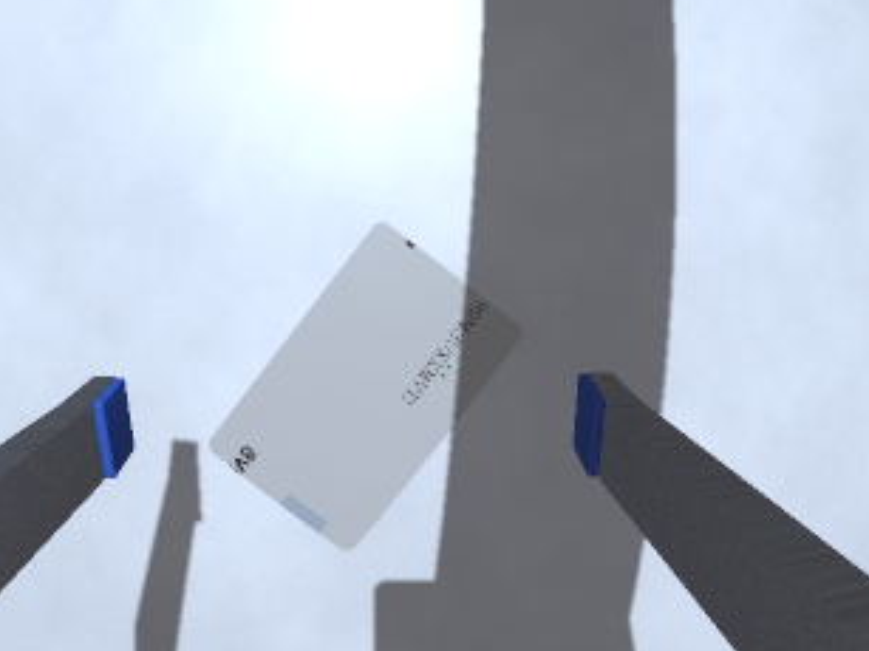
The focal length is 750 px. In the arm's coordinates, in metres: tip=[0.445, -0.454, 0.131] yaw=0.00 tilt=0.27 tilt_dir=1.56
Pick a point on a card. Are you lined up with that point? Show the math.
Card: pixel (366, 386)
Where the gripper would land: (359, 382)
Error right in the image ≈ 0.002 m
Error up in the image ≈ -0.001 m
Image right, in the arm's axes = (cos(yaw), sin(yaw)) = (cos(0.00), sin(0.00)) = (1.000, 0.000)
Image up, in the arm's axes = (-sin(yaw), cos(yaw)) = (0.000, 1.000)
Move = error right × image right + error up × image up = 0.002 × (1.000, 0.000) + (-0.001) × (0.000, 1.000) = (0.002, -0.001) m
Target = tip + move = (0.445, -0.454) + (0.002, -0.001) = (0.447, -0.455) m
Distance to move = √(0.002² + (-0.001)²) = 0.002 m
Lined up (within 0.02 m)? 0.002 < 0.02, so yes
